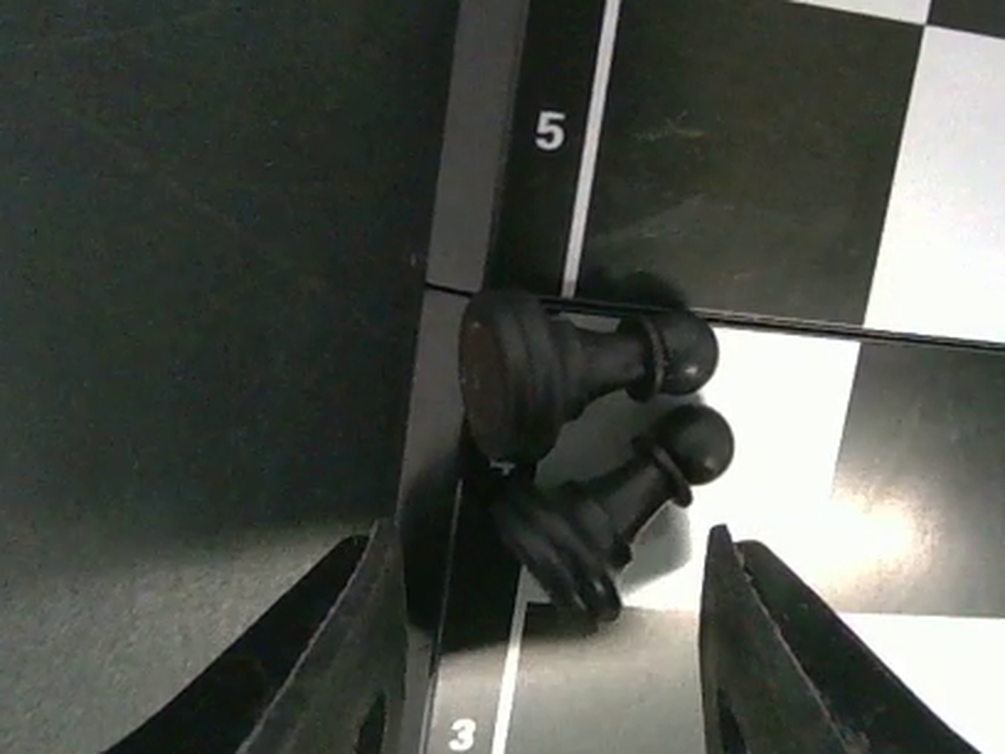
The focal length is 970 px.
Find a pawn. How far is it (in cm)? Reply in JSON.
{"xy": [533, 370], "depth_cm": 8.5}
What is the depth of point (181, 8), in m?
0.10
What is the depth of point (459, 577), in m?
0.10
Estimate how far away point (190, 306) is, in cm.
10.4
